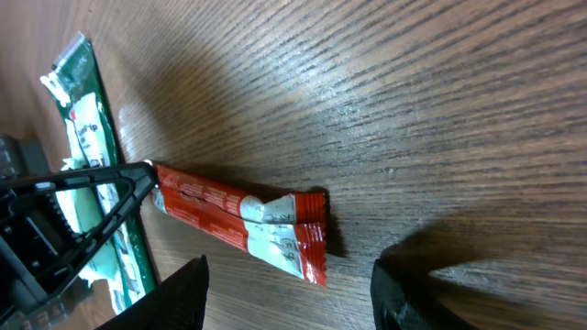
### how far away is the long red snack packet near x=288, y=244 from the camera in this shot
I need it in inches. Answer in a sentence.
Relative to the camera, the long red snack packet near x=288, y=244 sits at a depth of 4 inches.

